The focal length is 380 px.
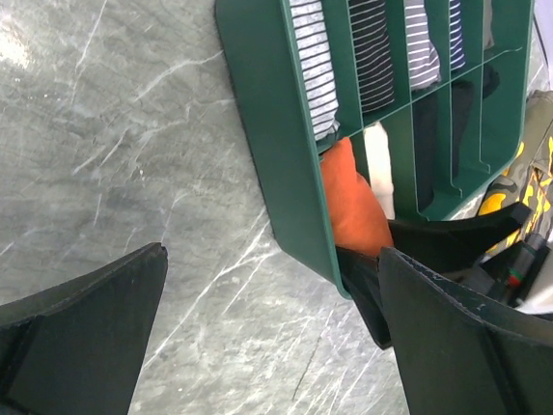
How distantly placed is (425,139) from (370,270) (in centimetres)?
15.2

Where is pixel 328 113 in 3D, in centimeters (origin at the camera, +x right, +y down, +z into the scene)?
(3.4, -6.2, 24.7)

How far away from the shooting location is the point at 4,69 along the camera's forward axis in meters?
0.190

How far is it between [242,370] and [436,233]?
0.213 metres

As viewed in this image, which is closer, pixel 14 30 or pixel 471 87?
pixel 14 30

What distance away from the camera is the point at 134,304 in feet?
0.393

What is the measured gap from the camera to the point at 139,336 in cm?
12.5

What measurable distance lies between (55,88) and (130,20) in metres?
0.058

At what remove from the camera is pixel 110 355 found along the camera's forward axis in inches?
4.12

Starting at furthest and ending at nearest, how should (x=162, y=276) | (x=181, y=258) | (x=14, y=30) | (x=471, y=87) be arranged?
(x=471, y=87), (x=181, y=258), (x=14, y=30), (x=162, y=276)

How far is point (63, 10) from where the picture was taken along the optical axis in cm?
19.8

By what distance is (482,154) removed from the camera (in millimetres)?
421

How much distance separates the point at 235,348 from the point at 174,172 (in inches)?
6.72

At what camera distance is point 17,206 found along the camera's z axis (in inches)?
8.16

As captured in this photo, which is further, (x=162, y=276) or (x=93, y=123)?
(x=93, y=123)

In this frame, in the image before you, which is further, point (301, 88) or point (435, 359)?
point (301, 88)

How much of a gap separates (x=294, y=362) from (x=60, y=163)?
293 mm

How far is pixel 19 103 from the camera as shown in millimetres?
197

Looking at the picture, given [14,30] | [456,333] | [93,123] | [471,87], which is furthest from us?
[471,87]

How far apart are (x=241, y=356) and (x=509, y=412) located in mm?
304

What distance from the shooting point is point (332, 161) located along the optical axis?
0.253 metres

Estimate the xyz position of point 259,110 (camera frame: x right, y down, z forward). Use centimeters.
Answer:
(-1.1, -6.4, 25.0)

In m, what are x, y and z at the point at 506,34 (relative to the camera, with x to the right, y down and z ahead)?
(0.231, -0.175, 0.371)
